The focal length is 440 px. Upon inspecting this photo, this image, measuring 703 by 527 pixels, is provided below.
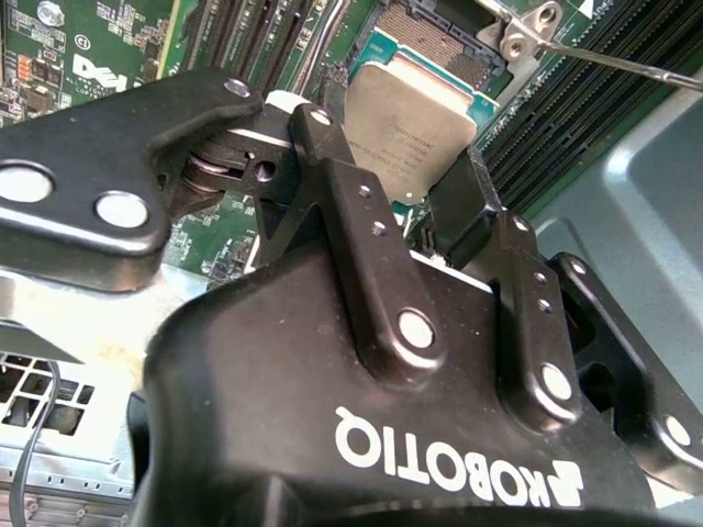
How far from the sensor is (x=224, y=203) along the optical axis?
20.6cm

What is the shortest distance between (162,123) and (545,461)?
0.267ft

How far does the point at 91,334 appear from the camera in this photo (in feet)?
0.190

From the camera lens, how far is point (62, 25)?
150 millimetres

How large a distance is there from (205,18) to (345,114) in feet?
0.208

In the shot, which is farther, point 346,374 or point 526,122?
point 526,122

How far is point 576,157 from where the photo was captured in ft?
0.606

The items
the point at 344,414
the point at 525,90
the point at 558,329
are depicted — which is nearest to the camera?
the point at 344,414

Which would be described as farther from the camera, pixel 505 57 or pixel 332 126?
pixel 505 57

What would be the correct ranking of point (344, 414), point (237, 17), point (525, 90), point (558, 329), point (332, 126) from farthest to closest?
point (525, 90) > point (237, 17) > point (332, 126) > point (558, 329) > point (344, 414)

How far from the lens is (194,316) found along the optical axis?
55 millimetres

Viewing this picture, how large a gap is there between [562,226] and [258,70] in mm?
145

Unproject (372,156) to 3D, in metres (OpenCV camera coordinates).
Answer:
(0.007, -0.033, 0.135)

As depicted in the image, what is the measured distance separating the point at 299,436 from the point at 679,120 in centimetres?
19.2

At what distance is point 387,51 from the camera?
0.415 ft

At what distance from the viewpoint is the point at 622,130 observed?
17.8cm

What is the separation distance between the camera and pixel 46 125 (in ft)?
0.202

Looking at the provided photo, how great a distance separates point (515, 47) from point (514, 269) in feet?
0.329

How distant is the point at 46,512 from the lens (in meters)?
0.254

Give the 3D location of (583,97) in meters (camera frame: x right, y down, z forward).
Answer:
(0.090, -0.064, 0.166)

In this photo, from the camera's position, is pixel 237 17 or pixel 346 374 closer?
pixel 346 374

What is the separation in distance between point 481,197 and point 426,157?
0.083 ft

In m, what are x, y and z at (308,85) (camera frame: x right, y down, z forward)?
(-0.016, -0.066, 0.163)
